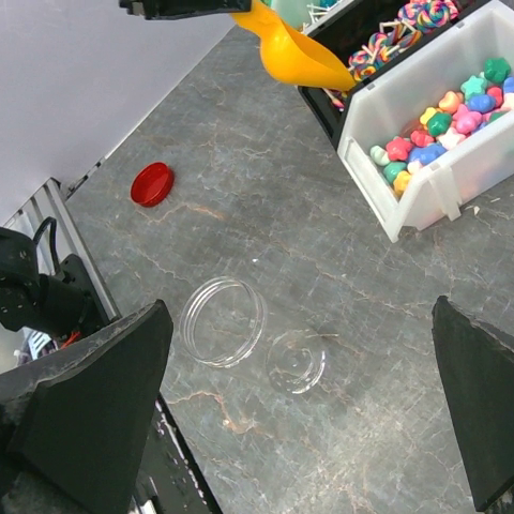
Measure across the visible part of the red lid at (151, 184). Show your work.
Actual size ~ 6.3 cm
Opposite edges: (139, 204), (166, 164)
Size in pixels = sqrt((166 - 139)**2 + (204 - 164)**2) = 48 px
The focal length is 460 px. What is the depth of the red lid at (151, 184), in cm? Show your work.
Depth = focal length * actual size / size in pixels = 460 * 6.3 / 48 = 60.4 cm
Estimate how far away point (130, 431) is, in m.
0.11
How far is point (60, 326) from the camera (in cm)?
52.6
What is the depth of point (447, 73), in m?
0.41
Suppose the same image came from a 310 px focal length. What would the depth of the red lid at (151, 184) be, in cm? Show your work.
Depth = focal length * actual size / size in pixels = 310 * 6.3 / 48 = 40.7 cm
